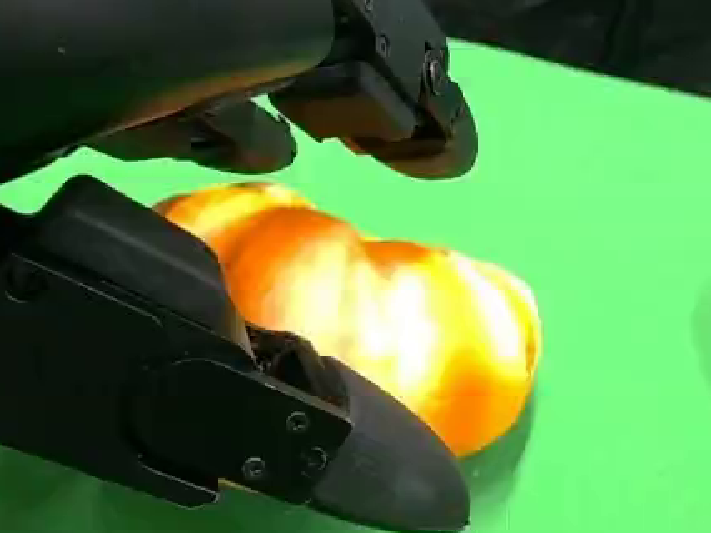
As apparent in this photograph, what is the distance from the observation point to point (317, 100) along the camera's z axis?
12.0 cm

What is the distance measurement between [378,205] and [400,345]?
5.78 inches

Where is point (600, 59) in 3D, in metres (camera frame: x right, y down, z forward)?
(0.311, -0.265, 0.826)

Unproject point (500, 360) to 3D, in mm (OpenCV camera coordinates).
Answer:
(31, 20, 143)

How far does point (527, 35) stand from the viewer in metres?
0.850

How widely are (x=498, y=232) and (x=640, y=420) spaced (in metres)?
0.105

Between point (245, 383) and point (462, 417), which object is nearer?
point (245, 383)

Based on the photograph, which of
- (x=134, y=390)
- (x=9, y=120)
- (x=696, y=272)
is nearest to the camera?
(x=9, y=120)

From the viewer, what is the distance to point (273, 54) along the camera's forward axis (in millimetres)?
80

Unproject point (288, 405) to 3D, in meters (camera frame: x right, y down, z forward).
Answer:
(-0.009, 0.019, 0.089)

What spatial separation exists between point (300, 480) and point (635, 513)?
0.096 metres

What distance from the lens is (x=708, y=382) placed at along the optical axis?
193 millimetres

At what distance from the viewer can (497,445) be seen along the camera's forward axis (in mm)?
165

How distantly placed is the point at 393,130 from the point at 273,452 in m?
0.067

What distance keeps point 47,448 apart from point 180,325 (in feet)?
0.073

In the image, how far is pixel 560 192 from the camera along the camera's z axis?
0.306 metres

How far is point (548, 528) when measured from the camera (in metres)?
0.146

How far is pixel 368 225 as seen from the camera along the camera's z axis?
25.8 cm

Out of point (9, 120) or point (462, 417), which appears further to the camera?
point (462, 417)

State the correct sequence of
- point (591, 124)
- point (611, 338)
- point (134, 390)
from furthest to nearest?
point (591, 124), point (611, 338), point (134, 390)

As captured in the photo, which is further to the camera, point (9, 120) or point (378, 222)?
point (378, 222)

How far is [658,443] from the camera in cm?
17.1

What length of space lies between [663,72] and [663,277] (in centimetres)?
66.0
